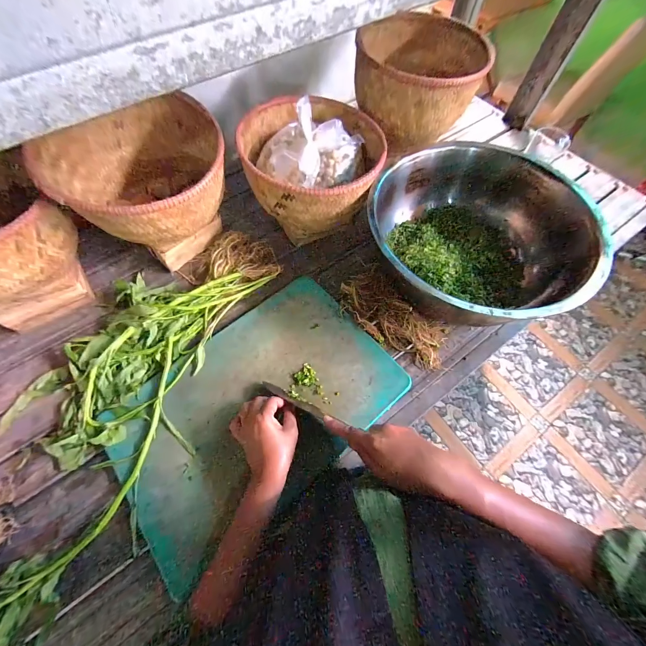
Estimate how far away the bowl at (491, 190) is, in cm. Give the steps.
Edge pixels: (372, 233), (610, 233)
Real size ≈ 43.9 cm
Apparent size = 610 − 372 = 238 px
Focal length ≈ 270 px
Distance from the camera = focal length × real size / apparent size = 270 × 43.9 / 238 = 49.8 cm
